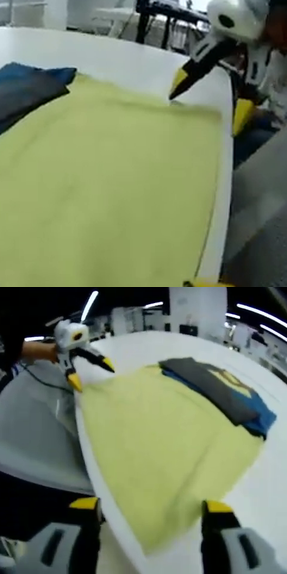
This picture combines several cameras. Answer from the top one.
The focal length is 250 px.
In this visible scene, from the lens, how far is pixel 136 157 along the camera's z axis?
10.07 inches

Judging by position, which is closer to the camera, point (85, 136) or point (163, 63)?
point (85, 136)

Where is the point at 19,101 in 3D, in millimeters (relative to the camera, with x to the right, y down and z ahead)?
(-160, -60, 303)

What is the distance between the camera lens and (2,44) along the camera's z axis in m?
0.593

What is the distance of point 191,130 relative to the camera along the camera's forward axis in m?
0.329

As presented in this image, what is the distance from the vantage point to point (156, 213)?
0.652 ft

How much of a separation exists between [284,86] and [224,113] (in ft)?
1.980

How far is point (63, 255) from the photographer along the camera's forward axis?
14.9 cm

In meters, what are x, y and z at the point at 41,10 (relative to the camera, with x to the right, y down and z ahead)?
(-1.517, -2.258, 3.485)

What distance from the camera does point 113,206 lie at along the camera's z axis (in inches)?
7.69

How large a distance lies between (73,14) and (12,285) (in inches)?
220.09

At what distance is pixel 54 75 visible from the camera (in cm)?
38.6

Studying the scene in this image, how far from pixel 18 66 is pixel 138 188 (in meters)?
0.358

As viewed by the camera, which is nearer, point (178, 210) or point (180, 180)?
point (178, 210)

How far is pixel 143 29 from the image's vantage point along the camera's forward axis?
971mm

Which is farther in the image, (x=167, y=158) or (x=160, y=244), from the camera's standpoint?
(x=167, y=158)

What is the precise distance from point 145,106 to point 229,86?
300mm

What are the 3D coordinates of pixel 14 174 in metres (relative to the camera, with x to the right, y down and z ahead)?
(-0.112, 0.025, 0.200)

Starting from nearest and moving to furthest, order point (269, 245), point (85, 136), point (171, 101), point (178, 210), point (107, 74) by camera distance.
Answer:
1. point (269, 245)
2. point (178, 210)
3. point (85, 136)
4. point (171, 101)
5. point (107, 74)

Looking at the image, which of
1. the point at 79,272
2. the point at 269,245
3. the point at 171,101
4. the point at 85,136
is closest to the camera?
the point at 79,272

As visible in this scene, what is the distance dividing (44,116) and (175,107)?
189 mm

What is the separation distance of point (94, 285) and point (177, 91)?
0.304 meters

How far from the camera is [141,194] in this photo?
21.3 centimetres
